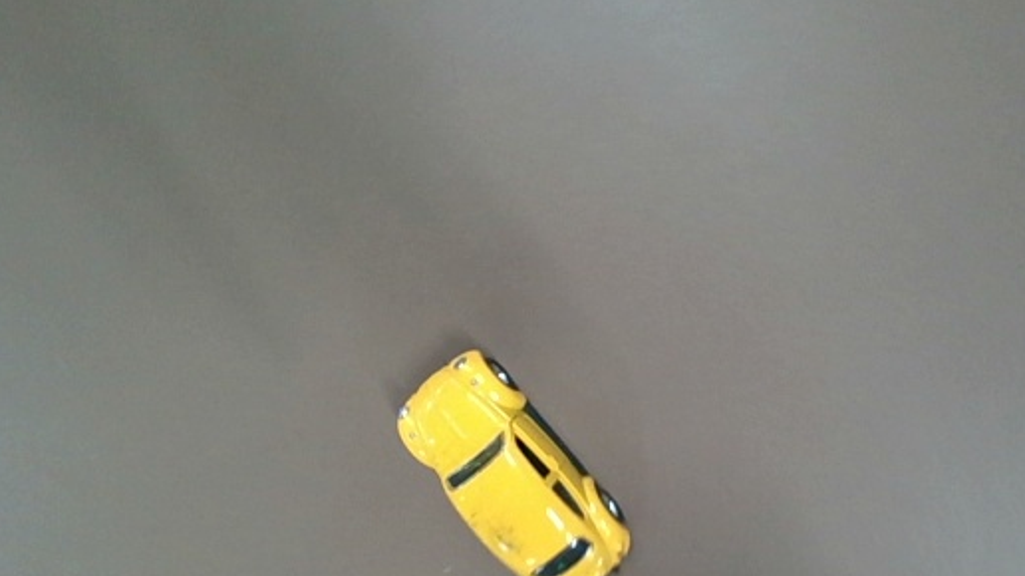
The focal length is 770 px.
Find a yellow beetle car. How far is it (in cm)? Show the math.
Location: (515, 481)
Edge pixels: (465, 522), (560, 441)
Size in pixels = sqrt((560 - 465)**2 + (522 - 441)**2) = 125 px
True size ~ 4.9 cm
Distance = focal length * true size / size in pixels = 770 * 4.9 / 125 = 30.2 cm
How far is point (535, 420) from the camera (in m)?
0.31
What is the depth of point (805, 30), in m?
0.27
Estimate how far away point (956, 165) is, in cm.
27.5
